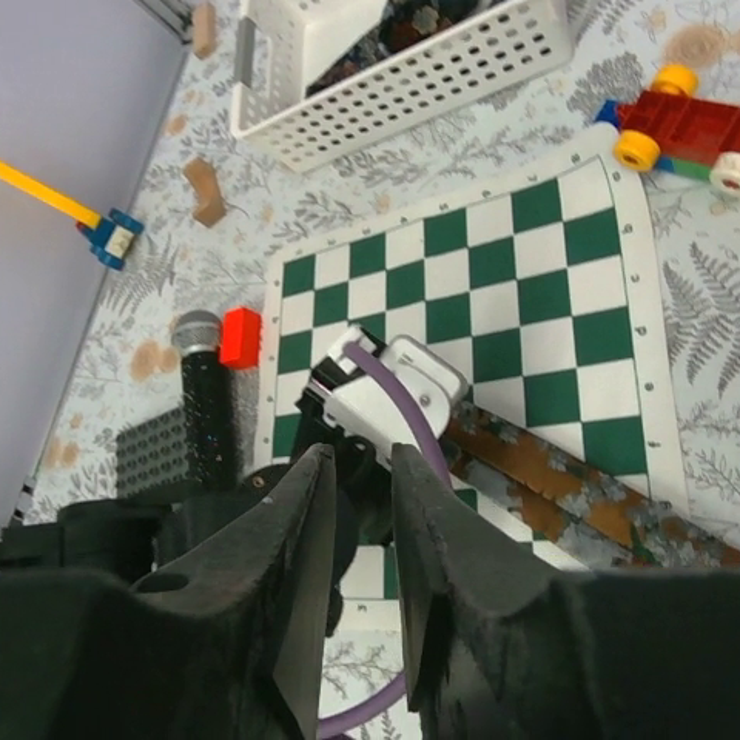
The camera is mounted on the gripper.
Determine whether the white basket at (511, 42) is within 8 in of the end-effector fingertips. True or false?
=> false
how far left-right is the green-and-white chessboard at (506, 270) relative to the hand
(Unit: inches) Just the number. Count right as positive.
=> 4.1
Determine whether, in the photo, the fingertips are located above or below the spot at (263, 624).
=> above
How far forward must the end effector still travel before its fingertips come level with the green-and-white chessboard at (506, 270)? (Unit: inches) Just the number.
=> 11.5
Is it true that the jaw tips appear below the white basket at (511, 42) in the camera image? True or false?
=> true
